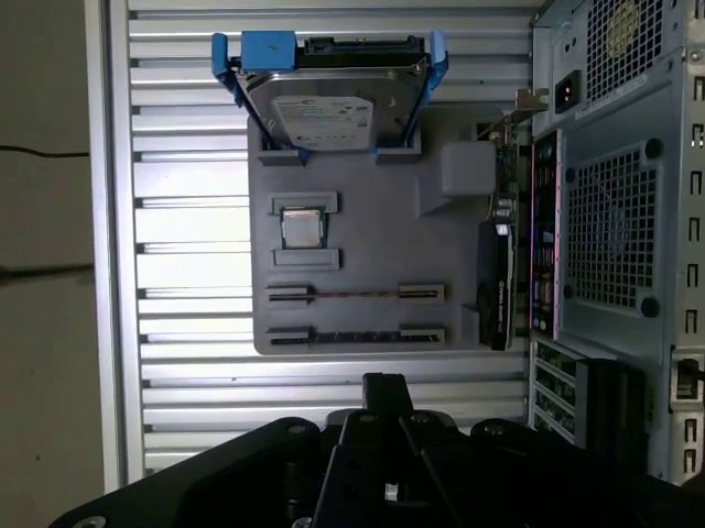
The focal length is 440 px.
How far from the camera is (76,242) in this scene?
1.121 m

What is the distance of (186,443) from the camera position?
0.380m

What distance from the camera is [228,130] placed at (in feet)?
1.213

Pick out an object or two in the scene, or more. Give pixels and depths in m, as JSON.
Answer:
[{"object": "small square chip", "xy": [300, 230], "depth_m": 0.358}, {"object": "ram", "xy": [355, 333], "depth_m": 0.369}, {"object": "grey holder", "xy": [364, 253], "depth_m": 0.367}, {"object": "thinner strip", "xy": [355, 293], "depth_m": 0.366}, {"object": "black card", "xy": [496, 290], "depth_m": 0.301}]

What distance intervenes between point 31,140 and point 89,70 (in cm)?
99.4

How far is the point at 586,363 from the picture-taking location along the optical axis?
250mm

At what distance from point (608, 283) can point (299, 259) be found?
0.731ft

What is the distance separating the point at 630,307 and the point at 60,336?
129.4 centimetres

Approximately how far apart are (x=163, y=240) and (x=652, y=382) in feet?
1.185

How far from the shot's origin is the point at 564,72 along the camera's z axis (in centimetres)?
33.7

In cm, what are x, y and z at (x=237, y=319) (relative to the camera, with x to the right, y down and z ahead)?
(-10.0, 4.4, 37.6)

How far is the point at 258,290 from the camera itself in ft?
1.204

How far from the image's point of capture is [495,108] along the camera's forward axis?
1.221 ft

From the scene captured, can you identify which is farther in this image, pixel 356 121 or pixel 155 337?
pixel 155 337

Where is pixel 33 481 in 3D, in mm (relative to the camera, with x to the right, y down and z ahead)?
(-875, 581, 1177)

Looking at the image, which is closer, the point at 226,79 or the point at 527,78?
the point at 226,79

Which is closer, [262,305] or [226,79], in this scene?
[226,79]

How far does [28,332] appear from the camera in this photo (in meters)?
1.135
